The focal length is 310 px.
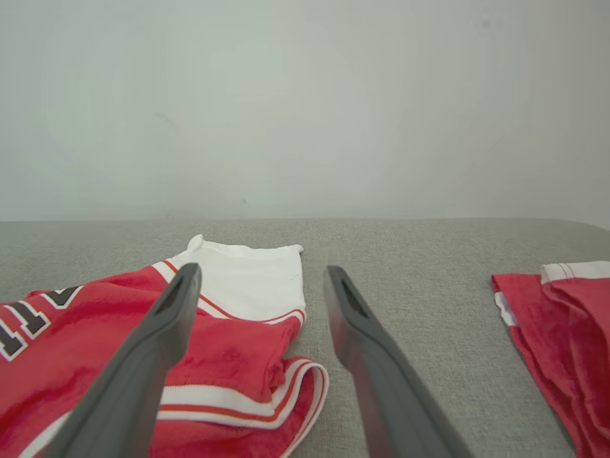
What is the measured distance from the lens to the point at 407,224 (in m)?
0.38

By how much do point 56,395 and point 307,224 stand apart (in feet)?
0.96

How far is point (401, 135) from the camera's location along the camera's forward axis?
0.59 meters

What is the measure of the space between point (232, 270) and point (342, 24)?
434 mm

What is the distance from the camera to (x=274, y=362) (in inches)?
6.32

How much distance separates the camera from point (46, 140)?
23.14 inches

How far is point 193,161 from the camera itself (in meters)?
0.61

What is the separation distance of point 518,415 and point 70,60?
754 millimetres

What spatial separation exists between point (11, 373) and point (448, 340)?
266 millimetres

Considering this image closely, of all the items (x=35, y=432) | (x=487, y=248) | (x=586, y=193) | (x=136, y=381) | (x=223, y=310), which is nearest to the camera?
(x=136, y=381)

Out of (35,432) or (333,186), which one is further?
(333,186)

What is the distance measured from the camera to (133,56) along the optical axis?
0.52m

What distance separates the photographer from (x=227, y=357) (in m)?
0.17

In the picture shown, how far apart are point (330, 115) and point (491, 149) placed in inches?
11.44

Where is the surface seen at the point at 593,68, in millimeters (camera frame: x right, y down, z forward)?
(444, -248, 533)

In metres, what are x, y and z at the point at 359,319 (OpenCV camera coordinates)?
(0.015, 0.024, 0.085)

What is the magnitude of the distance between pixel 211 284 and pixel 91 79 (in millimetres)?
522

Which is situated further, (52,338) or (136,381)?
(52,338)

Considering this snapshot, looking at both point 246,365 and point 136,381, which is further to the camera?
point 246,365

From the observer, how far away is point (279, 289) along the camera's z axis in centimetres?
25.4

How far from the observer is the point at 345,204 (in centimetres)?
65.8

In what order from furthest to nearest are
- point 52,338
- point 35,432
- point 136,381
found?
1. point 52,338
2. point 35,432
3. point 136,381

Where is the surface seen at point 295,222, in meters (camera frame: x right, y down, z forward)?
(-0.013, -0.008, 0.388)
